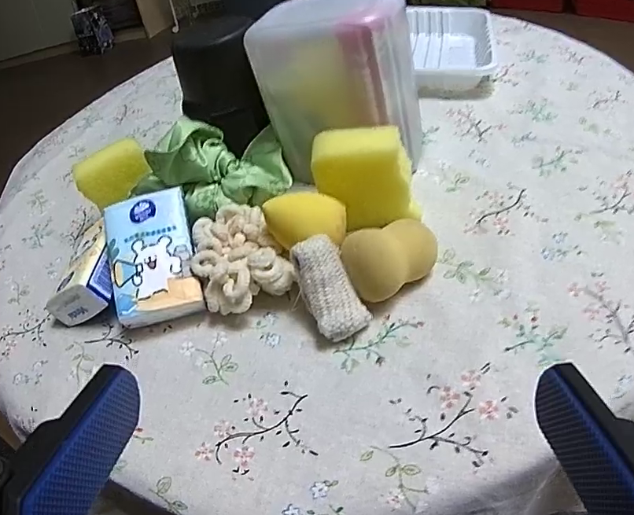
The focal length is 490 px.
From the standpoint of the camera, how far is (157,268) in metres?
0.27

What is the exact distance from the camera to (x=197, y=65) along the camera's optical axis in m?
0.33

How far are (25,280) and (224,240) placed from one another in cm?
19.6

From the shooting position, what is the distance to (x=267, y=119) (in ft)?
1.19

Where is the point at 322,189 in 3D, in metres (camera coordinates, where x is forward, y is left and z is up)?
(0.290, -0.003, 0.041)

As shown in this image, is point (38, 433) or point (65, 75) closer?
point (38, 433)

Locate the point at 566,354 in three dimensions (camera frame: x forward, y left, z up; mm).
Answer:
(221, -127, -52)

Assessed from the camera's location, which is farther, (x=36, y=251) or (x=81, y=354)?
(x=36, y=251)

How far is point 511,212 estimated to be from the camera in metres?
0.30

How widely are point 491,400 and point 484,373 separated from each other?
0.01 m

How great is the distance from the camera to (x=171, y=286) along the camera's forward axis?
267 millimetres

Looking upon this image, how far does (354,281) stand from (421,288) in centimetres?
4.2

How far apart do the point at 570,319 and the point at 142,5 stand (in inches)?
106.42

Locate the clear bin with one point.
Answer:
(335, 71)

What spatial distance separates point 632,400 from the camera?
0.20 metres

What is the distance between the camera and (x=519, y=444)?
19.5 cm

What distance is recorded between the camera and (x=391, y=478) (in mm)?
197

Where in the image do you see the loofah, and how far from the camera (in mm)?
(331,287), 250 mm

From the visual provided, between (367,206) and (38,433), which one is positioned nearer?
(38,433)
